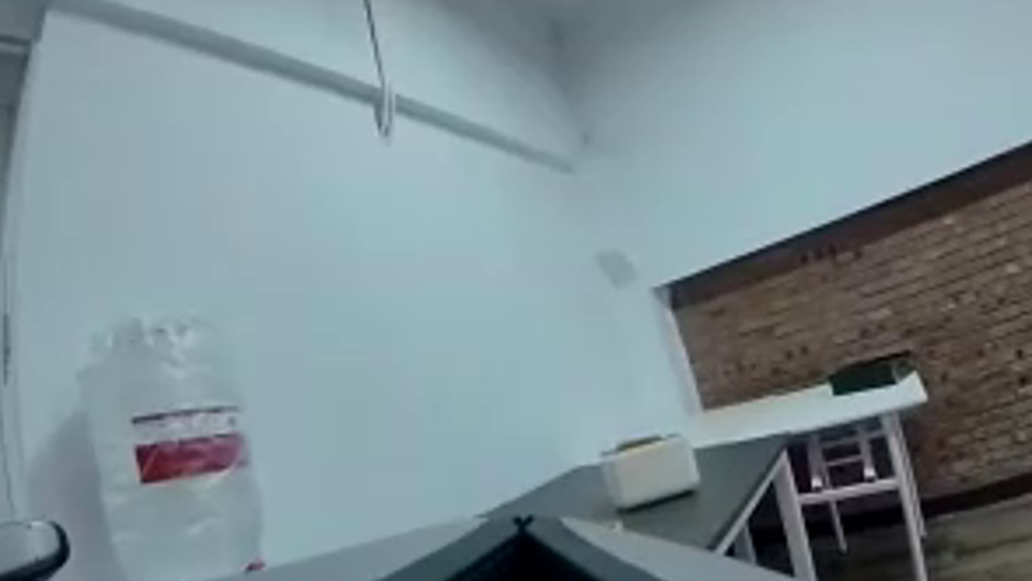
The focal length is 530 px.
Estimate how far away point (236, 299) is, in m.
1.09
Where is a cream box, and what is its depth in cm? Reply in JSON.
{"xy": [645, 470], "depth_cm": 107.7}
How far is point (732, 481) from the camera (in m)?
1.08
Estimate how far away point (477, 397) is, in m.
1.58
